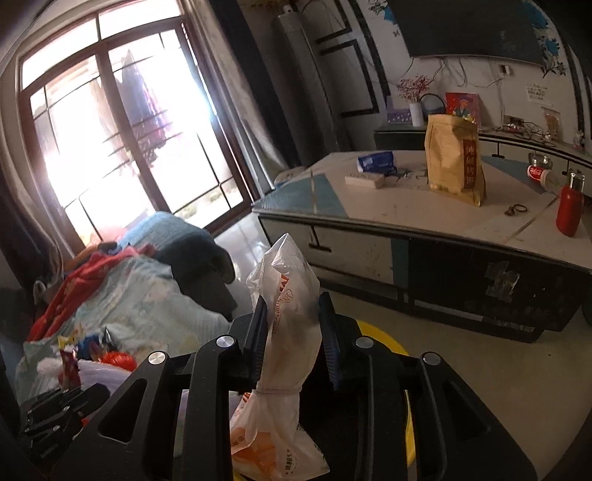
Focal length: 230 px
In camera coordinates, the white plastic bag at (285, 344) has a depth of 0.11 meters.
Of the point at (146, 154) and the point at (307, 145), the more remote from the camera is the point at (307, 145).
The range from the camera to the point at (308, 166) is 2.21 meters.
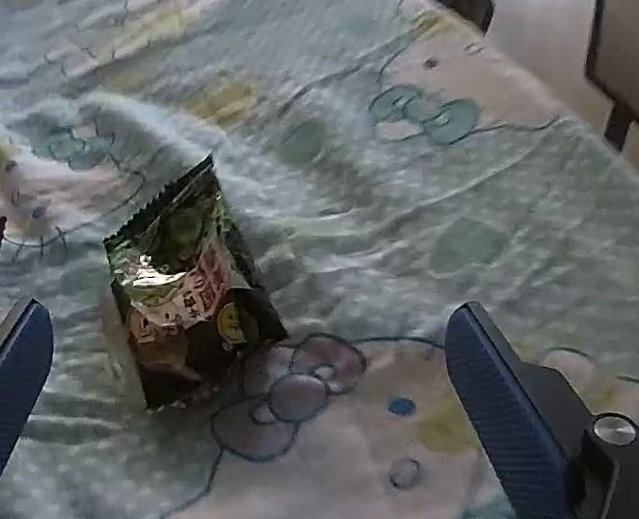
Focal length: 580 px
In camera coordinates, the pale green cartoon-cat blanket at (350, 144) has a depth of 0.22 meters.
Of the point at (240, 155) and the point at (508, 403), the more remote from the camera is the point at (240, 155).
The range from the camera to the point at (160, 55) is 0.28 meters.
